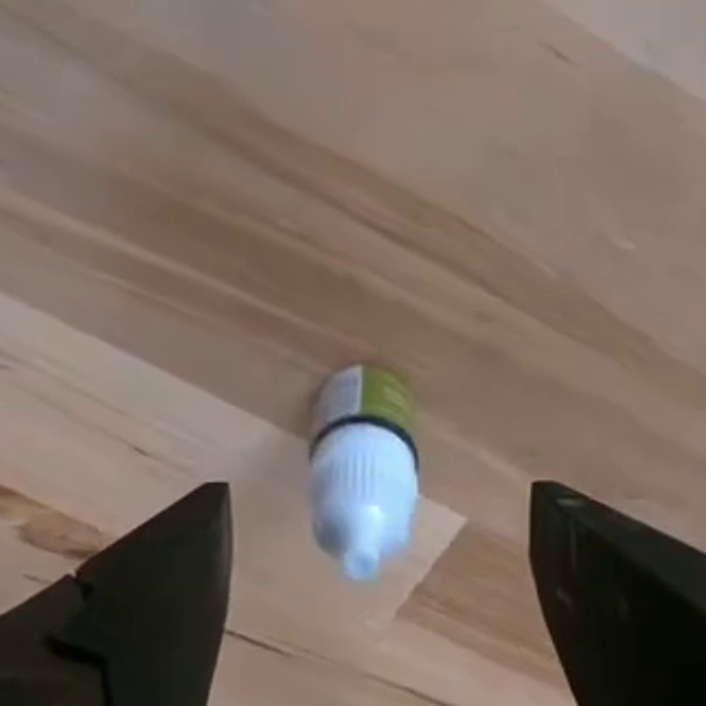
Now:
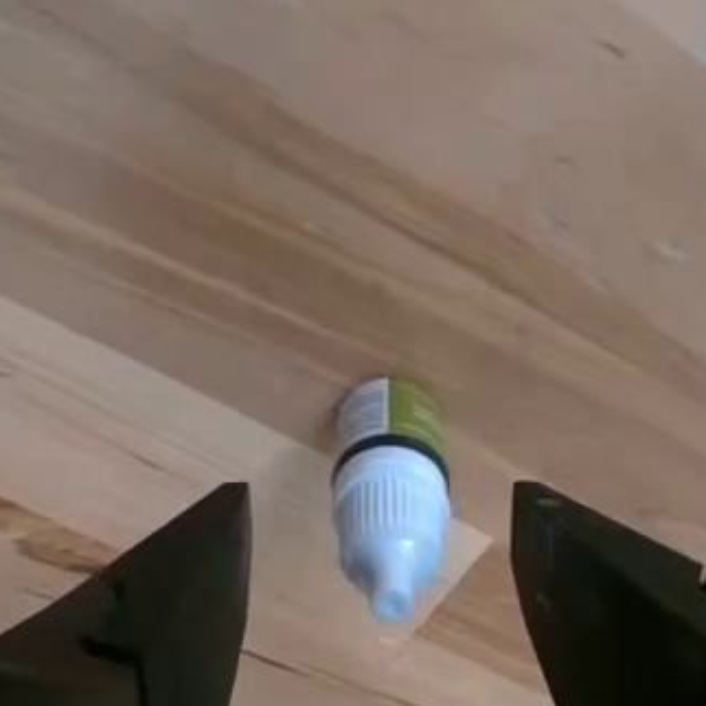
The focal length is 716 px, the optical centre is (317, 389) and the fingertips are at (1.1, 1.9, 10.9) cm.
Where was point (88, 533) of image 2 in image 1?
[83, 520]
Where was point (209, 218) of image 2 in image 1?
[194, 216]
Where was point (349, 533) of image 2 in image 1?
[322, 509]
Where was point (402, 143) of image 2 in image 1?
[370, 143]
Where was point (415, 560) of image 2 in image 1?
[384, 534]
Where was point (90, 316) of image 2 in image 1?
[85, 311]
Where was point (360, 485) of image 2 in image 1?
[332, 462]
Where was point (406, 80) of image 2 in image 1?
[372, 84]
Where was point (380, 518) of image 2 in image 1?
[350, 494]
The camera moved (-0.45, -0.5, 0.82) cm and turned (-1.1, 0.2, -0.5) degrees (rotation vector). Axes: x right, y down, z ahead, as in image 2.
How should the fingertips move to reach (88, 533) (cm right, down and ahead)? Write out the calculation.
In image 1: (83, 520)
Lens distortion: small
Corrected for the turn = (83, 520) rotated by (1.1, -0.2, 0.5) degrees = (80, 504)
Parallax in y = 504 − 533 = -29 px
Pixels from centre = 504 − 389 = 115 px
Depth = (focal length × move down − pixels from centre × move ahead) ÷ parallax = (716 × (-0.5) − 115 × 0.82) ÷ (-29) = (-358 − 94.3) ÷ (-29) = -452.3 ÷ (-29) = 15.6 cm
Right of the camera = (x − centre x) × depth ÷ focal length = (88 − 317) × 15.6 ÷ 716 = -5.0 cm
Down from the camera = (y − centre y) × depth ÷ focal length = (533 − 389) × 15.6 ÷ 716 = 3.1 cm
Offset = (right, down, depth) − fingertips = (-5.0, 3.1, 15.6) − (1.1, 1.9, 10.9) = (-6.1, 1.2, 4.7) cm
Is that point where the fingertips would close? no
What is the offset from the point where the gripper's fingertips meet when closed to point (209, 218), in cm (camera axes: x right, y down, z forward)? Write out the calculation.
In image 1: (194, 216)
Lens distortion: small
Corrected for the turn = (194, 216) rotated by (1.1, -0.2, 0.5) degrees = (192, 200)
Parallax in y = 200 − 218 = -18 px
Pixels from centre = 200 − 389 = -189 px
Depth = (focal length × move down − pixels from centre × move ahead) ÷ parallax = (716 × (-0.5) − (-189) × 0.82) ÷ (-18) = (-358 − (-154.98)) ÷ (-18) = -203.02 ÷ (-18) = 11.3 cm
Right of the camera = (x − centre x) × depth ÷ focal length = (209 − 317) × 11.3 ÷ 716 = -1.7 cm
Down from the camera = (y − centre y) × depth ÷ focal length = (218 − 389) × 11.3 ÷ 716 = -2.7 cm
Offset = (right, down, depth) − fingertips = (-1.7, -2.7, 11.3) − (1.1, 1.9, 10.9) = (-2.8, -4.6, 0.4) cm
Is that point where the fingertips would close? no
